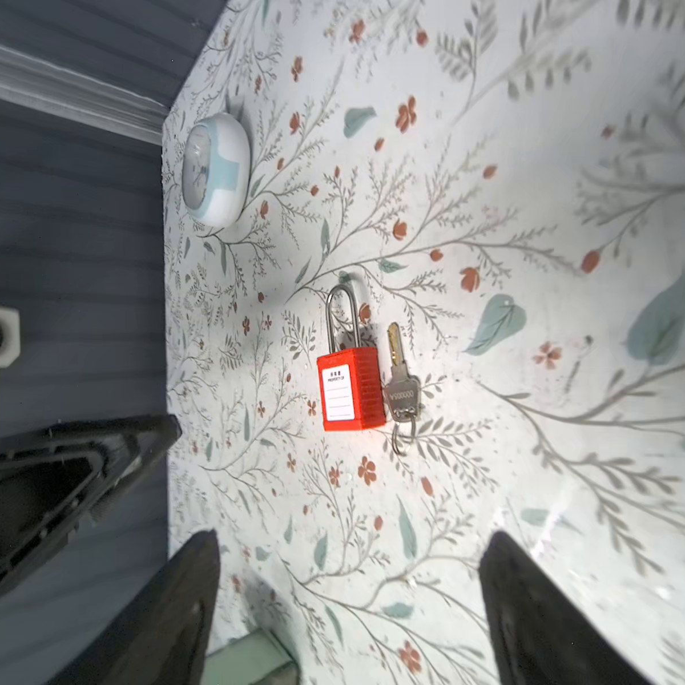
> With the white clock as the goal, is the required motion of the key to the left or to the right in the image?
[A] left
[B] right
A
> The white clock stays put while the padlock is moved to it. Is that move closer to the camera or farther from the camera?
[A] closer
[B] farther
B
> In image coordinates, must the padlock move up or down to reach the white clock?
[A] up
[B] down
A
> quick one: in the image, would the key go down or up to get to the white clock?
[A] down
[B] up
B
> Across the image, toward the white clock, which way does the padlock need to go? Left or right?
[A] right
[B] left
B
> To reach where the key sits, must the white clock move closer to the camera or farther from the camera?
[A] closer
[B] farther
A
